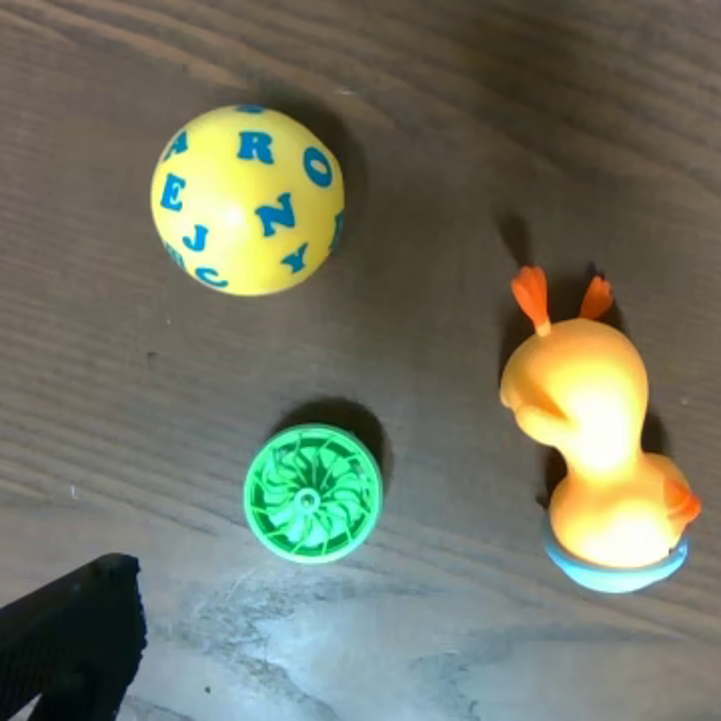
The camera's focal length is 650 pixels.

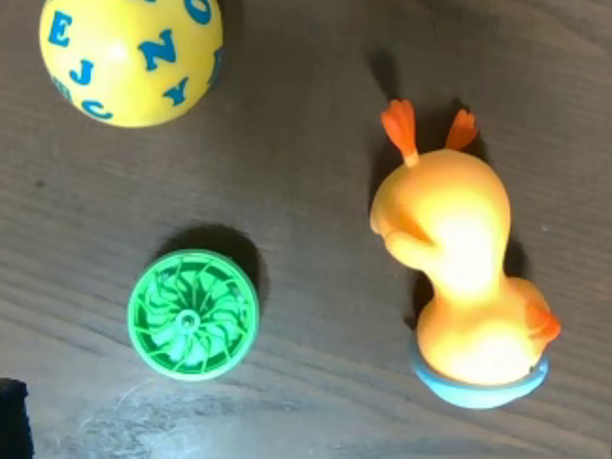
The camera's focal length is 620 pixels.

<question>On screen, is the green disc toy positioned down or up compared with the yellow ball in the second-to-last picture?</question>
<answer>Down.</answer>
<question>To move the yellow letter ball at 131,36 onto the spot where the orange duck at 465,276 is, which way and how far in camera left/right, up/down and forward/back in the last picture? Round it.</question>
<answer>Right by 5 in / down by 3 in / forward by 1 in.</answer>
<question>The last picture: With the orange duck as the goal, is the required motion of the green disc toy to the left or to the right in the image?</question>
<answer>Right.</answer>
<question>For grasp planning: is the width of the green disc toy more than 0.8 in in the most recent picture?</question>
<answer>Yes.</answer>
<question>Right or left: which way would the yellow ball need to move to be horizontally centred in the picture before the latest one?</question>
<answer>Right.</answer>
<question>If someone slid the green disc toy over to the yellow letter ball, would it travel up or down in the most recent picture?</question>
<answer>Up.</answer>
